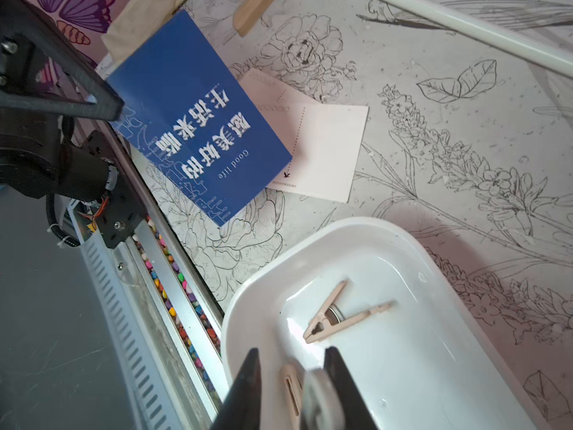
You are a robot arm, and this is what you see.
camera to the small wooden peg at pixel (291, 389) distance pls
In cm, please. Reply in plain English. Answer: I'd estimate 22.1 cm.
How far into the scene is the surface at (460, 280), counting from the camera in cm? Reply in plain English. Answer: That's 20.9 cm.
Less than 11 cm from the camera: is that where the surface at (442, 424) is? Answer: no
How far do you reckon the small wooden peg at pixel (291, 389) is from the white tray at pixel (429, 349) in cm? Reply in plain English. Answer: 11.7 cm
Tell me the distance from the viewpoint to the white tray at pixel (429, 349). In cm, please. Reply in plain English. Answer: The camera is 20.3 cm from the white tray at pixel (429, 349).
